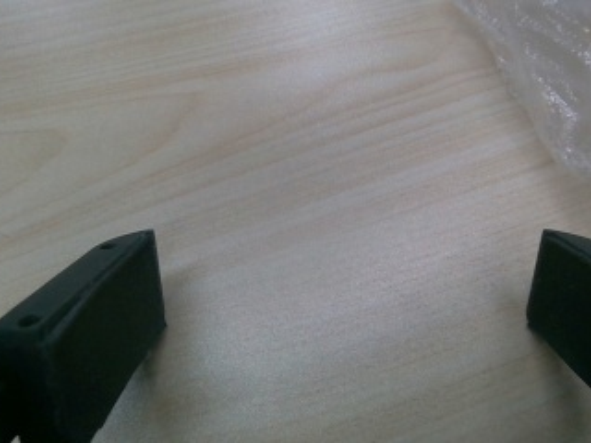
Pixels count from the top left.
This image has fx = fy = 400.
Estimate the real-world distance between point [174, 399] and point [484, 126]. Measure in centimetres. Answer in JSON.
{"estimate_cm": 15.1}
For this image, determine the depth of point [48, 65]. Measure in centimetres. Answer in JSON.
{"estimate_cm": 17.4}
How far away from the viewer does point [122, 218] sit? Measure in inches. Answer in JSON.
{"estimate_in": 5.7}
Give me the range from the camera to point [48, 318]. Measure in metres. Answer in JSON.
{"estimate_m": 0.063}
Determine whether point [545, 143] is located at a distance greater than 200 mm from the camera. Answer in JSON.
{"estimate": false}
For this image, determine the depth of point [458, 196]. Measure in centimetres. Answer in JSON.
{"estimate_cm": 14.7}
